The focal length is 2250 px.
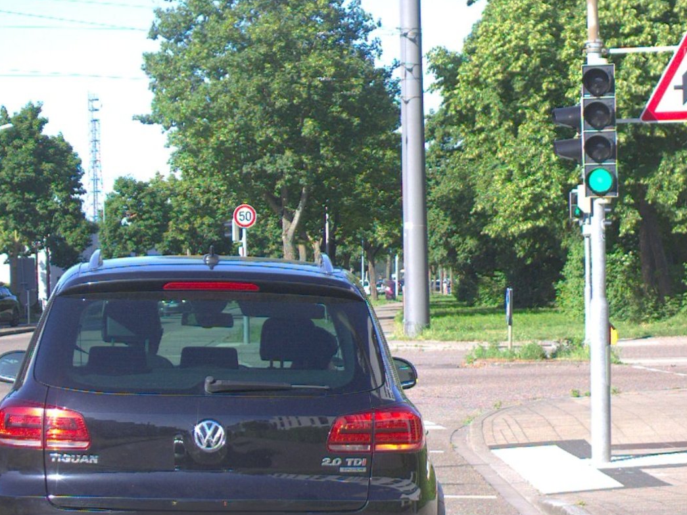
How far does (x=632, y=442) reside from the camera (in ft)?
67.8

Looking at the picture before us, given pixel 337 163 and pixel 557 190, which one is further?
pixel 337 163

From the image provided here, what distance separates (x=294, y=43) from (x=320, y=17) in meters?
1.07

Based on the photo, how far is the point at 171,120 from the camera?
2723 inches

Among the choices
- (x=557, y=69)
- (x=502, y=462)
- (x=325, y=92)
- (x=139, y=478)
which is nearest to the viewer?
(x=139, y=478)

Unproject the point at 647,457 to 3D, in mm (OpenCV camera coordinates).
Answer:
(2571, 1682, 19056)

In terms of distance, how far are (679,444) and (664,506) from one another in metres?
6.20

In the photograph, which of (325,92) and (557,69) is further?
(325,92)

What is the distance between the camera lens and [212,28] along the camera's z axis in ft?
219

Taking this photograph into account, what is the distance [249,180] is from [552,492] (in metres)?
54.8

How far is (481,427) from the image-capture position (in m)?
23.4

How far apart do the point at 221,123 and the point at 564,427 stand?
148ft

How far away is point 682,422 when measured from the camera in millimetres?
21860

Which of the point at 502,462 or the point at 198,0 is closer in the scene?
the point at 502,462

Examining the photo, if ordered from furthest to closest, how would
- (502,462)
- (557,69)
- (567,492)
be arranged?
(557,69) → (502,462) → (567,492)

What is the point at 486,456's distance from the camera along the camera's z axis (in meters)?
20.2

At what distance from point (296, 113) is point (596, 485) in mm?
49722

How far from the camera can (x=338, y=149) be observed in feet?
220

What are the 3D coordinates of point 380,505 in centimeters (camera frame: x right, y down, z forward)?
(13, 87, 797)

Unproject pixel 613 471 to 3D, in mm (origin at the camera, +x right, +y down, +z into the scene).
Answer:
(2169, 1705, 18097)

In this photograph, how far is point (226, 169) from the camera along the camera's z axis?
69.1 meters

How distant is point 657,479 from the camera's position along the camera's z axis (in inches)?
673

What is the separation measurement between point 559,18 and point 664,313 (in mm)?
7192
